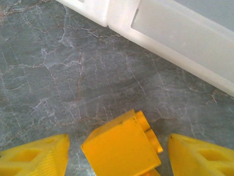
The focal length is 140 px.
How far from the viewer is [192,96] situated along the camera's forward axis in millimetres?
111

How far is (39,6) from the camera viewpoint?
121 mm

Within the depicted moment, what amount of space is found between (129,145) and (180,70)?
6.9cm

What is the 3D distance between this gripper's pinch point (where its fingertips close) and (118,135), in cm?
1.2

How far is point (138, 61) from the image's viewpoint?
11.4 cm

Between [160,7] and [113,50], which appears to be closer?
[160,7]

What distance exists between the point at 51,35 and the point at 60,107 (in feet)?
0.200

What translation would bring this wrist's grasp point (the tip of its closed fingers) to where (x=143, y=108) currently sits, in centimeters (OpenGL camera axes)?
(2.0, 1.8, -2.1)

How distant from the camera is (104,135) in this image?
0.278ft

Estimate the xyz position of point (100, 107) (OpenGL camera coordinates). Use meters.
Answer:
(-0.015, -0.017, -0.117)

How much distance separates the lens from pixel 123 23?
8.0cm

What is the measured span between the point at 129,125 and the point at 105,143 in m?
0.018

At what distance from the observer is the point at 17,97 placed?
123mm

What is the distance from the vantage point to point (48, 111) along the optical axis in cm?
12.1

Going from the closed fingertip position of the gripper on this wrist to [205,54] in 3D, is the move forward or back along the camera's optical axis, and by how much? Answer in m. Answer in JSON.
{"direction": "back", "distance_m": 0.019}

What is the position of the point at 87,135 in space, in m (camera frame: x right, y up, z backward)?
(-0.026, -0.040, -0.118)

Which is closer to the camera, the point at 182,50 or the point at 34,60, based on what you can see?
the point at 182,50

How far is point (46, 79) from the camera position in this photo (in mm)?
121

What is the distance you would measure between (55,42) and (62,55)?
0.013m

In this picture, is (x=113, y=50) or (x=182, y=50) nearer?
(x=182, y=50)

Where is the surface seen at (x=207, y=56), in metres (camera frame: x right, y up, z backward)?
(0.047, 0.016, -0.074)

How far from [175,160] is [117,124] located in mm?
40

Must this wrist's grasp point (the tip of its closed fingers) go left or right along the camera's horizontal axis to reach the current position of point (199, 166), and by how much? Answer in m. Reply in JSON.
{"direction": "right", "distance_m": 0.034}

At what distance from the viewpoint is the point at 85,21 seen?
0.387 feet

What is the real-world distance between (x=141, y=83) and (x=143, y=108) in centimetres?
2.0
